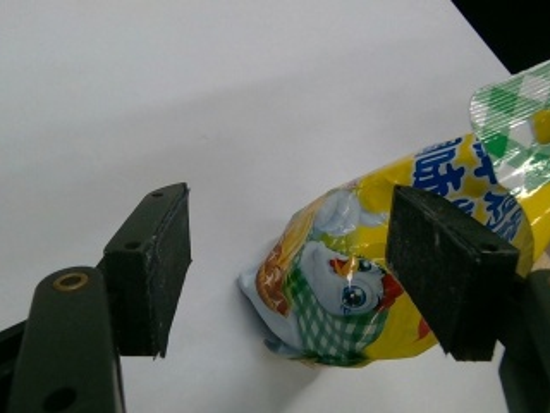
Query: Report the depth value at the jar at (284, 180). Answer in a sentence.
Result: I'd need a view that shows the jar, and this one doesn't.
Query: Distance of the surface at (107, 252) from camera < 3.1 centimetres?
Result: Nope.
